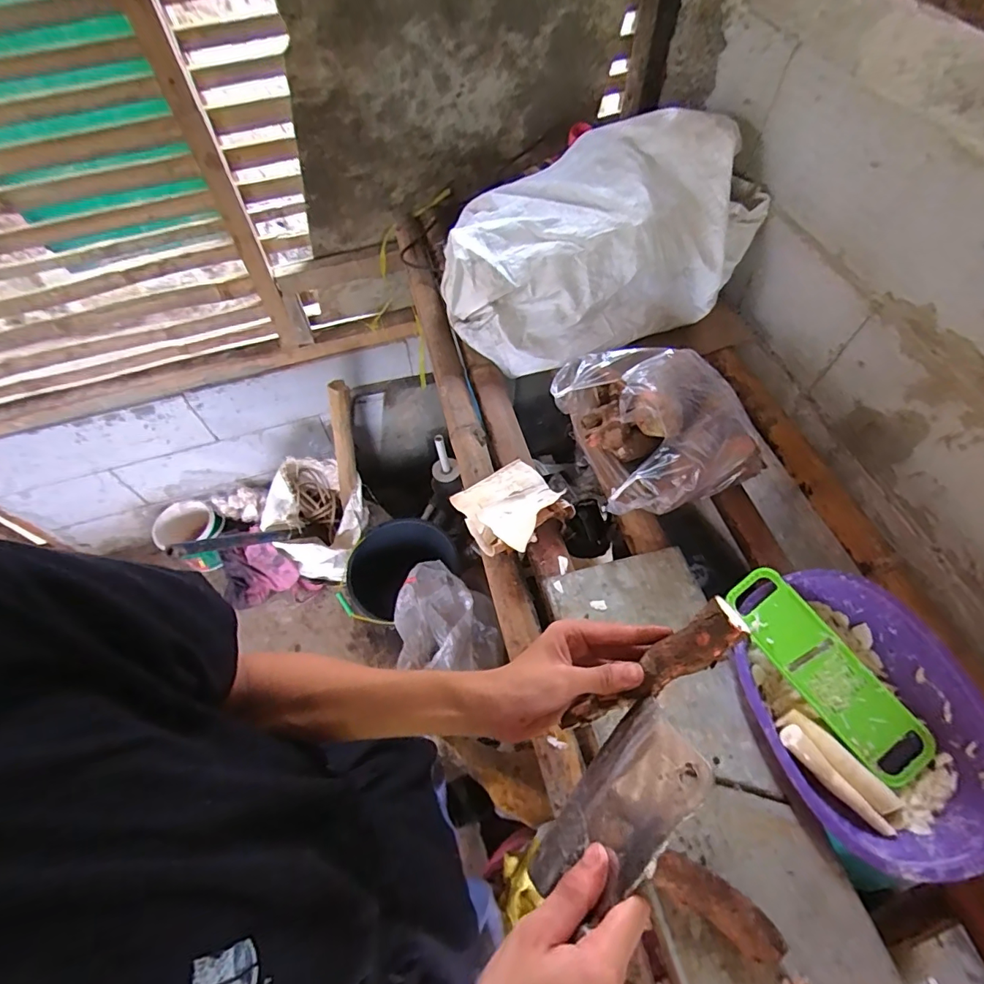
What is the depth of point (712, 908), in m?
0.452
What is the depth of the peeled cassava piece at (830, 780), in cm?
53.2
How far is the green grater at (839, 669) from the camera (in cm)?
57.9
